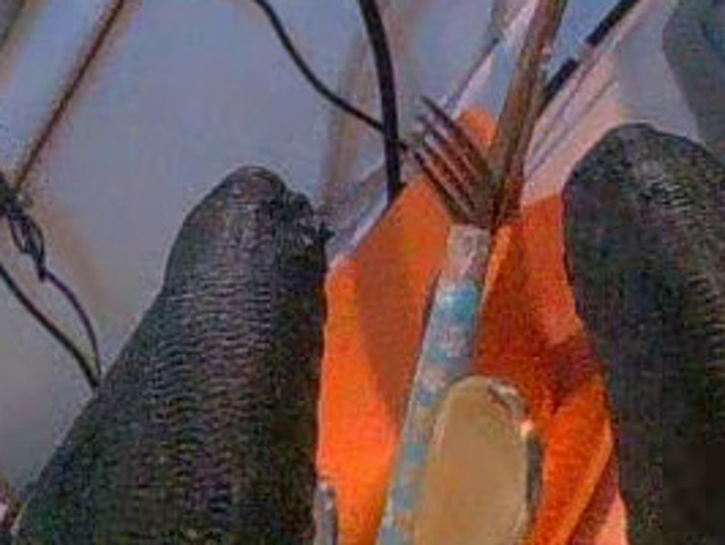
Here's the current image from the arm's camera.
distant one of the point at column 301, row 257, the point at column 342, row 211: The point at column 342, row 211
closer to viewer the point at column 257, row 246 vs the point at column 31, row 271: The point at column 257, row 246
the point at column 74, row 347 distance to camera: 24.2 inches
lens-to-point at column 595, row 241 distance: 3.7 inches
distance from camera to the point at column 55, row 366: 24.8 inches
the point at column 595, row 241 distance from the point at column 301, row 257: 1.0 inches
